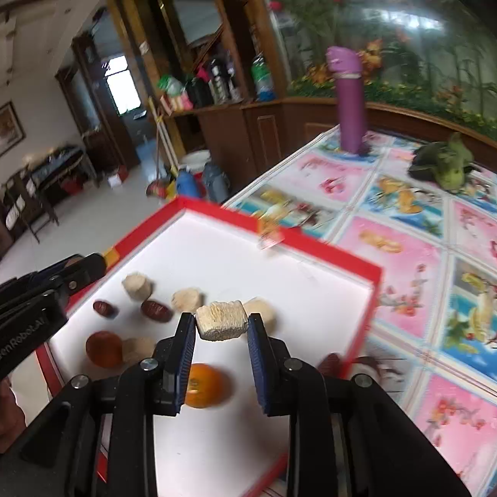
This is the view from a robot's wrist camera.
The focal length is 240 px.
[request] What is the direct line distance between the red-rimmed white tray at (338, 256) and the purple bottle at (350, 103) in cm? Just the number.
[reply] 34.4
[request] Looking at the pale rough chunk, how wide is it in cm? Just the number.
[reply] 2.6
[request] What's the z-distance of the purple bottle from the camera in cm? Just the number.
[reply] 32.2
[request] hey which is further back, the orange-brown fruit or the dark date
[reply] orange-brown fruit
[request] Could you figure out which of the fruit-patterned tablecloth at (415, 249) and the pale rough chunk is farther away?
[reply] fruit-patterned tablecloth
